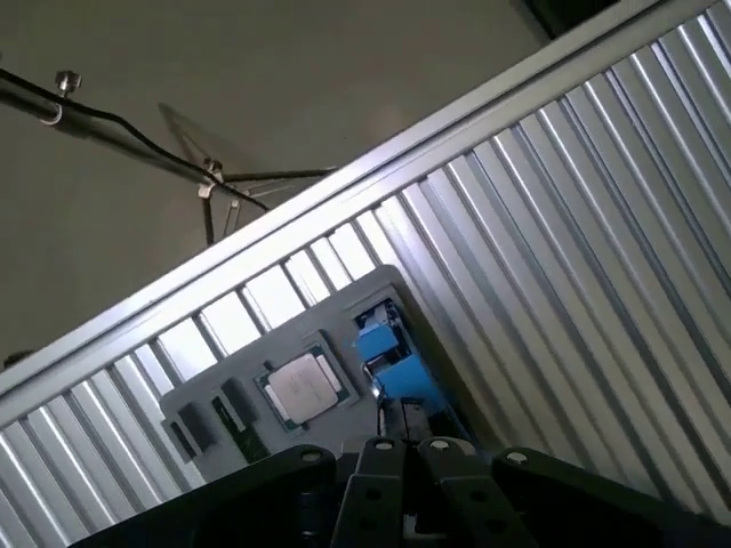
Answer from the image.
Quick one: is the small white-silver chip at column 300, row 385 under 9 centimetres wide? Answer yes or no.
Yes
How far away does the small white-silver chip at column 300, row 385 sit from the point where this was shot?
About 32.8 centimetres
